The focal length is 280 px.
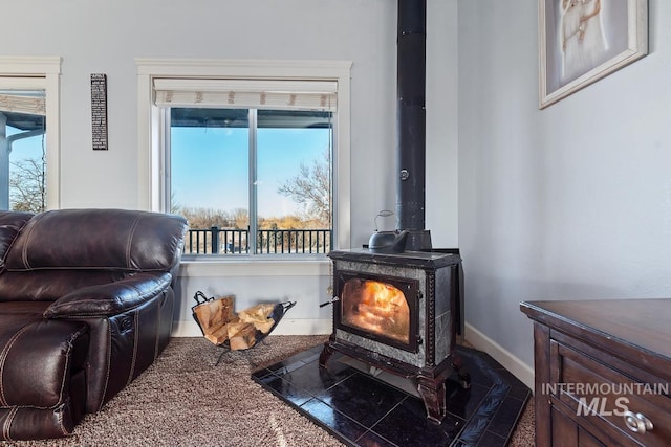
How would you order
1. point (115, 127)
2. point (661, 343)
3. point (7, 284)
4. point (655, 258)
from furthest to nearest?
point (115, 127) > point (7, 284) > point (655, 258) > point (661, 343)

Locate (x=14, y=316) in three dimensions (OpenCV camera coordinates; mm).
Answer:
(-1556, 452, 1363)

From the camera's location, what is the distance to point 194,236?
2.49m

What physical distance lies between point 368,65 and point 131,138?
2.04m

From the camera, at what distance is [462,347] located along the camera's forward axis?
204 cm

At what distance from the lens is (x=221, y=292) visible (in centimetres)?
232

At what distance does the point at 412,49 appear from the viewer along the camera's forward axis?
6.10ft

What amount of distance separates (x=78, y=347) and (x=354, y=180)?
1.95 meters

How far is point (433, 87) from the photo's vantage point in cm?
234

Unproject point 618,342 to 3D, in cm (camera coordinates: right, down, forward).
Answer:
(52, 22, 52)

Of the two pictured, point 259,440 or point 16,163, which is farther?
point 16,163

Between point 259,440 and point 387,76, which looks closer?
point 259,440

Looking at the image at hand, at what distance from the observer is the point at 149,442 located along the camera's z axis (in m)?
1.21

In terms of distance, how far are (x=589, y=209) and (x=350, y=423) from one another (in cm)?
143

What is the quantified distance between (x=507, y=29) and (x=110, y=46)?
2953 mm

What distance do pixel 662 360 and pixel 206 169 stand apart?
2754 millimetres

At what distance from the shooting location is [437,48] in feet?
7.68

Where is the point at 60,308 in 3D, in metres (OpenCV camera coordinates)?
(-1.23, 0.38, 1.26)

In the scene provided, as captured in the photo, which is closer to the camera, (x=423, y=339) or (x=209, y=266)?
(x=423, y=339)

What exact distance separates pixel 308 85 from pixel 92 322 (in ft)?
7.02

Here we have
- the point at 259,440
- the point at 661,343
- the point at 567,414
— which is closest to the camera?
the point at 661,343

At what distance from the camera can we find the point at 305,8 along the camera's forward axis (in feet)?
7.62

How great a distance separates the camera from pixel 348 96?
92.0 inches
